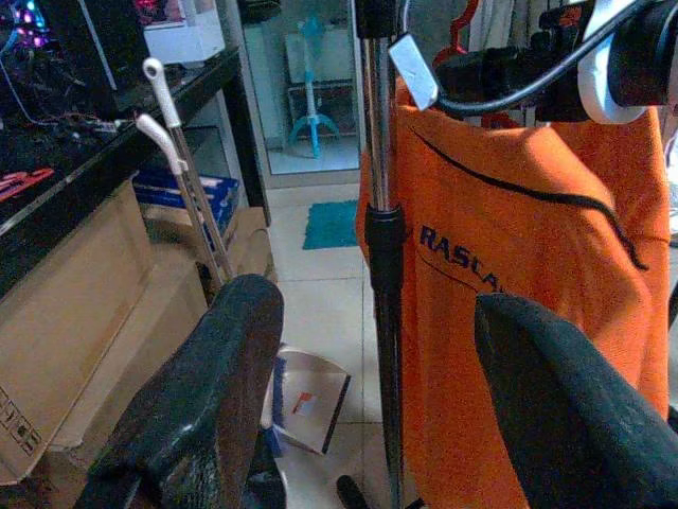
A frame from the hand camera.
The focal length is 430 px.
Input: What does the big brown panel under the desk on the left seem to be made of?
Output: It seems to be made of cardboard.
Input: Distance of the shirt at (593, 281) from the lens in inches? No need to be exact. Answer in JSON.
Output: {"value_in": 10}
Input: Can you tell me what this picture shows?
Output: It shows a cluttered room with an orange garment hanging by a metal pole on the right, a dark desk and cardboard on the left, and a dustpan on the tiled floor, with two dark gripper fingers in the foreground.
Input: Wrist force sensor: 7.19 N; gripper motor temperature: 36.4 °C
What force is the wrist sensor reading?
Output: The wrist force sensor reads 7.19 N.
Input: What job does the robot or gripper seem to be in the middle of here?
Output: Possibly handling hanging clothes
